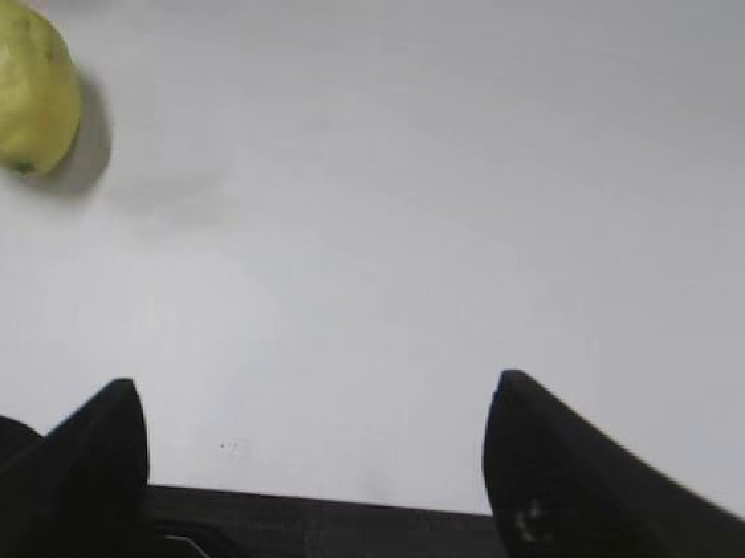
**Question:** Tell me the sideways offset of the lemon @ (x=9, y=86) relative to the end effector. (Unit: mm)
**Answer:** Estimate: 143 mm to the left.

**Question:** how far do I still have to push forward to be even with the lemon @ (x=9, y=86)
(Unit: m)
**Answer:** Estimated 0.229 m.

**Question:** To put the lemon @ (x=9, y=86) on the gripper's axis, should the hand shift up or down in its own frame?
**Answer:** It's up in the gripper's frame.

